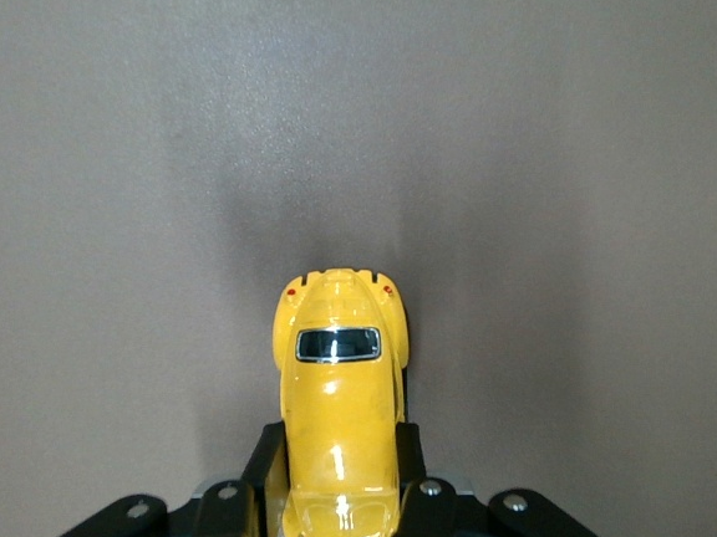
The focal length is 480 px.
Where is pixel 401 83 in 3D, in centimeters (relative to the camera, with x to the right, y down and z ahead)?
(1.5, -6.6, 17.1)

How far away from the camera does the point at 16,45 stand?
165 millimetres

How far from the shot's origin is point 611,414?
0.621 ft

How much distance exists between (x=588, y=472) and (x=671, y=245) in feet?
0.319

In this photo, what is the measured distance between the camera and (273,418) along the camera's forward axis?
18.5cm

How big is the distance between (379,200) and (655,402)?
13.8 centimetres

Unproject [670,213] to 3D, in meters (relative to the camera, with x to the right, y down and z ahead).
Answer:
(0.120, -0.021, 0.180)

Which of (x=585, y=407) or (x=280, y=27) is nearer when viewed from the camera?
(x=280, y=27)

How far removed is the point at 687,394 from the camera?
0.189 meters

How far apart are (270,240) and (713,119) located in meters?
0.171

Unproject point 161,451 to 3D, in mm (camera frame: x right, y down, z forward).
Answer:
(-75, 70, 185)

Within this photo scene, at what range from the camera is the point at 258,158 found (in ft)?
0.566

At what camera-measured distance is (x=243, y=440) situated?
185mm

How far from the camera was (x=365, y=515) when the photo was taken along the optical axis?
0.144 meters

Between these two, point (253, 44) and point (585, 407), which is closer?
point (253, 44)

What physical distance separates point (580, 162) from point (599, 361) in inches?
3.07

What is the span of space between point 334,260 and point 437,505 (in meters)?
0.094

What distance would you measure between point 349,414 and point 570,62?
0.477 ft

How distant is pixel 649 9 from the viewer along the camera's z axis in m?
0.170

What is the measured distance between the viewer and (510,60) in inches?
6.72
